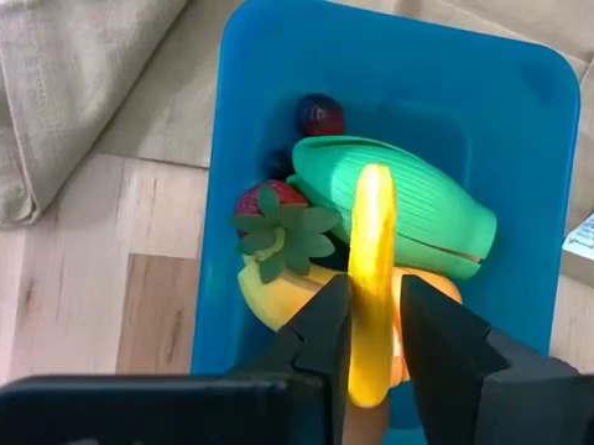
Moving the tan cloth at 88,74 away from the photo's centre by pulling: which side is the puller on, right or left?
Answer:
Left.
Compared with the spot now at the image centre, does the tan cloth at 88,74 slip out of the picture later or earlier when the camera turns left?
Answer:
Later.
